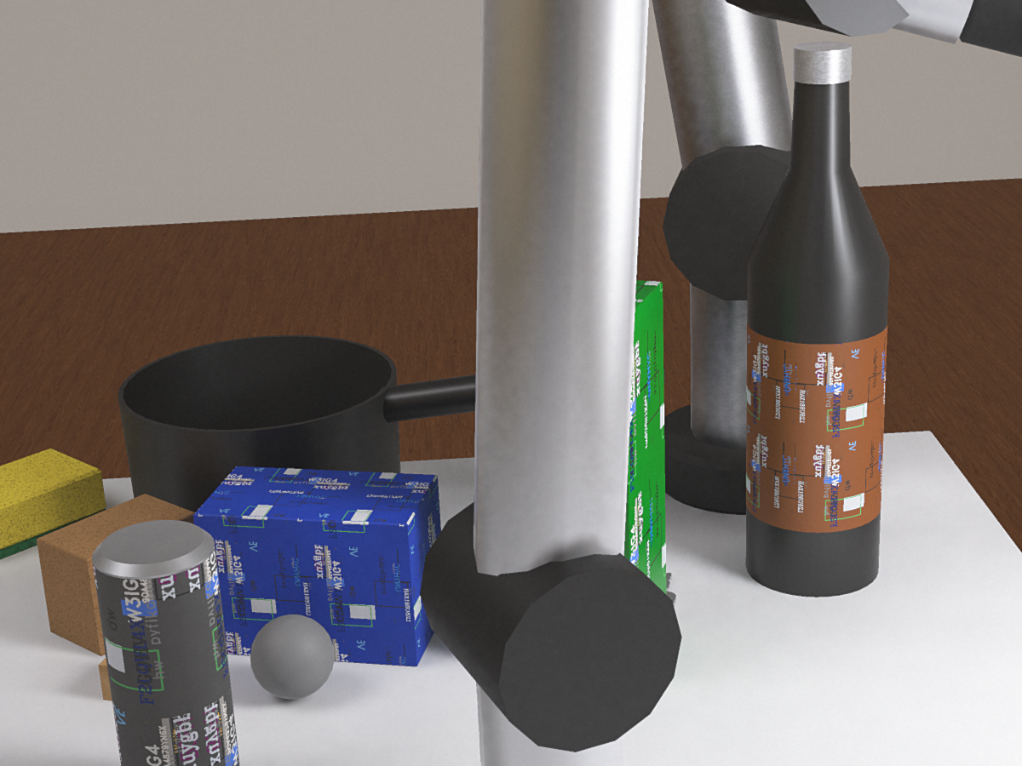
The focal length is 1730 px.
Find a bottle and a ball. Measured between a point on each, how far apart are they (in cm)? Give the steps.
Bottle: pixel (816, 355), depth ≈ 91.6 cm
Ball: pixel (292, 656), depth ≈ 86.3 cm
Difference across the image ≈ 31.1 cm
Depth difference = 91.6 - 86.3 = 5.3 cm
Distance = √(difference across the image² + depth difference²) = √(31.1² + 5.3²) = 31.5 cm
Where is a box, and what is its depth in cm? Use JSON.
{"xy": [325, 557], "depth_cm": 89.8}
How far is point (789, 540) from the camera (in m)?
0.959
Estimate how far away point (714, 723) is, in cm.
84.7
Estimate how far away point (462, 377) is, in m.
1.025
